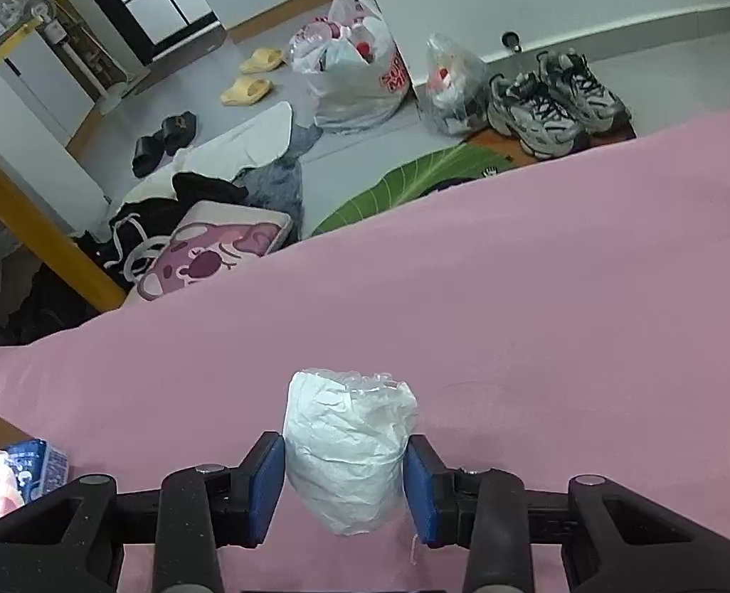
What's the z-distance of the spot at pixel (384, 476) from the camera?
Answer:
12.3 centimeters
Range to the spot at pixel (535, 261)?
Answer:
27.7 centimeters
Of the two, the spot at pixel (583, 159) and the spot at pixel (226, 497), which is closest to the camera?
Answer:
The spot at pixel (226, 497)
How much distance separates the camera from the spot at pixel (401, 149)?
Answer:
117.9 centimeters
Find the depth of the spot at pixel (243, 426).
Answer:
29.4 centimeters
Work out how far the spot at pixel (164, 115) is from the camera's viewpoint.
Answer:
204.6 centimeters
